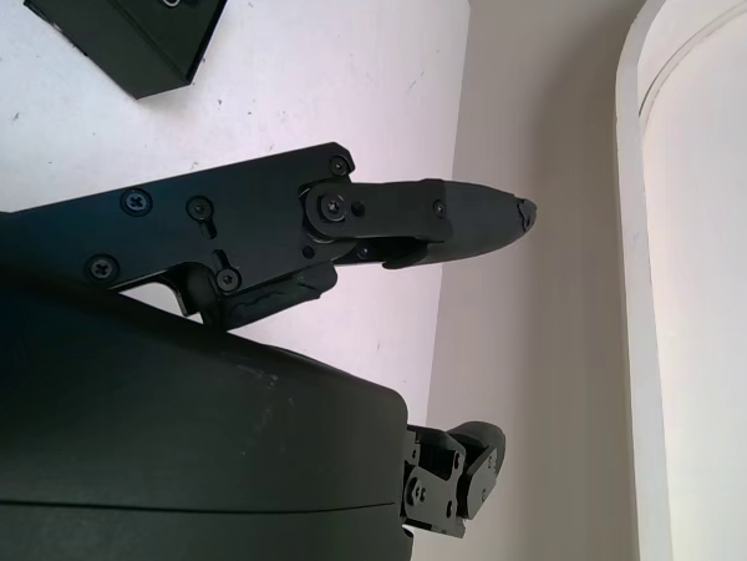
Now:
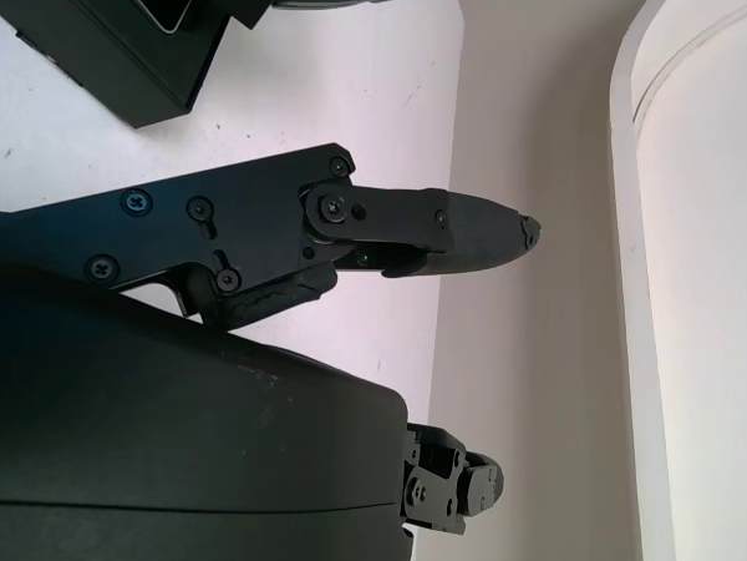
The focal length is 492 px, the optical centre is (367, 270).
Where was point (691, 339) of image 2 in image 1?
[693, 329]
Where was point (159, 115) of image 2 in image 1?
[161, 86]
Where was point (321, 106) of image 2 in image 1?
[324, 88]
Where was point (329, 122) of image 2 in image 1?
[331, 106]
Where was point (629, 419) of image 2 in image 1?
[627, 405]
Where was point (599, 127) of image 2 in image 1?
[605, 118]
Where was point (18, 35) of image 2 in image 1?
[25, 3]
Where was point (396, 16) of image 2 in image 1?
[401, 3]
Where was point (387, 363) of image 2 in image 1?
[388, 346]
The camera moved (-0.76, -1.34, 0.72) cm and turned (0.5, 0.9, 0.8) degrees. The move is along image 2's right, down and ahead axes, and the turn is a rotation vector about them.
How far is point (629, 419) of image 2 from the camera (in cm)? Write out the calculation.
Same point in image 1: (627, 405)
Lens distortion: small
With the camera's turn undone = (627, 405) rotated by (-0.5, -0.9, -0.8) degrees = (620, 405)
Shift in y = 405 − 419 = -14 px
Pixels from centre = 405 − 270 = 135 px
Depth = (focal length × move down − pixels from centre × move ahead) ÷ shift = (492 × (-1.34) − 135 × 0.72) ÷ (-14) = (-659.28 − 97.2) ÷ (-14) = -756.48 ÷ (-14) = 54.0 cm
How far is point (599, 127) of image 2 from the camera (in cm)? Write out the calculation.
Same point in image 1: (605, 118)
Lens distortion: small
With the camera's turn undone = (605, 118) rotated by (-0.5, -0.9, -0.8) degrees = (593, 121)
Shift in x = 593 − 599 = -6 px, too small to triangulate
Depth ≈ 79.9 cm
